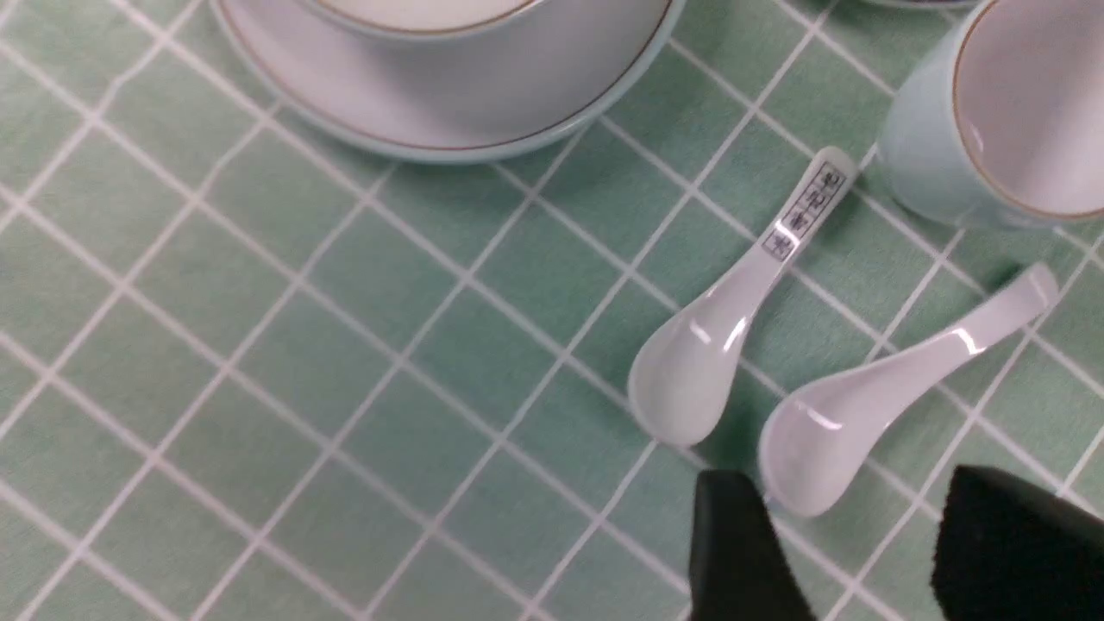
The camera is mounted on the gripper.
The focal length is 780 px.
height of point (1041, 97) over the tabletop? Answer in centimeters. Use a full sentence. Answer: Measured up from the tabletop, point (1041, 97) is at 5.0 centimetres.
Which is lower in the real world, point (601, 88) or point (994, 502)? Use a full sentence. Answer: Of point (601, 88) and point (994, 502), point (601, 88) is lower.
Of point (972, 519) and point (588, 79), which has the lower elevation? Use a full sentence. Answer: Of point (972, 519) and point (588, 79), point (588, 79) is lower.
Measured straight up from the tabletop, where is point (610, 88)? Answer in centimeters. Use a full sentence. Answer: Measured up from the tabletop, point (610, 88) is at 1.8 centimetres.
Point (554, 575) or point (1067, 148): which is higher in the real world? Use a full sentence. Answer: Of point (554, 575) and point (1067, 148), point (1067, 148) is higher.
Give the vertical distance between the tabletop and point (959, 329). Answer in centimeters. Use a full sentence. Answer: Relative to the tabletop, the height of point (959, 329) is 1.5 centimetres.
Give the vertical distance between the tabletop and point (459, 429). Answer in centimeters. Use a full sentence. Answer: Point (459, 429) is 0.0 centimetres above the tabletop.
